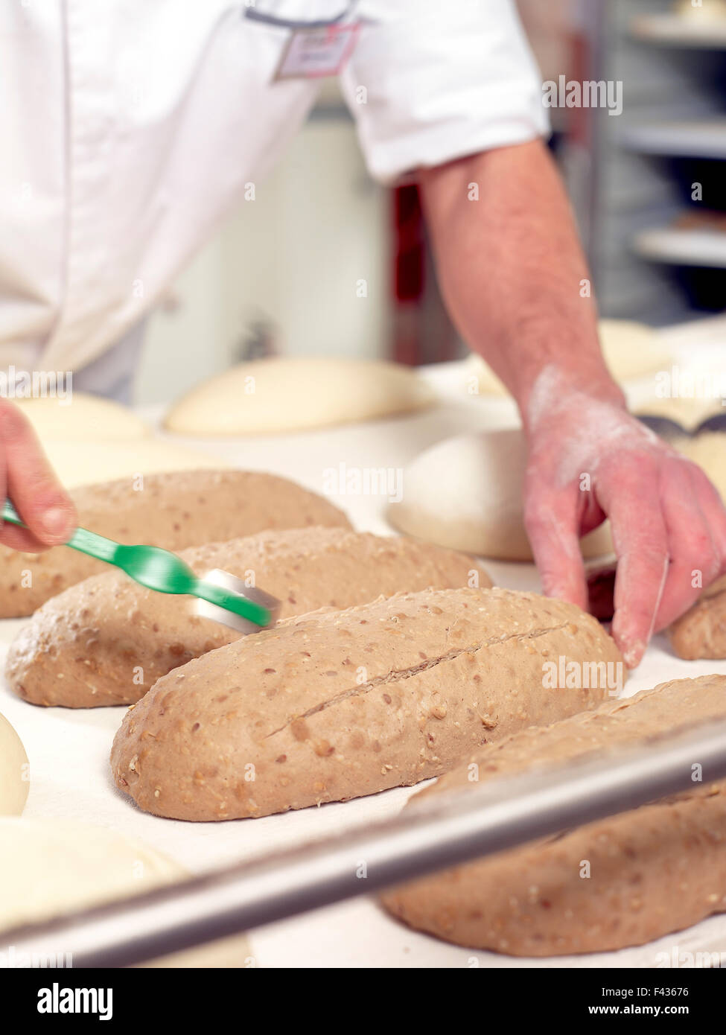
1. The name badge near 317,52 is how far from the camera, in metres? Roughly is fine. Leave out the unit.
1.24
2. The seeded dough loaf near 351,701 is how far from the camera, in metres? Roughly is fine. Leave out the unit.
0.88
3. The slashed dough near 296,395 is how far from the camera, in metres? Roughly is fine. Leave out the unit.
1.37
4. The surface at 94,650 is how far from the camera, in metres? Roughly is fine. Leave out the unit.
0.95
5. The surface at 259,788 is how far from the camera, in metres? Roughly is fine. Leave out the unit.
0.87
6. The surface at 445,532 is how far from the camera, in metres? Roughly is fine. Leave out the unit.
1.14
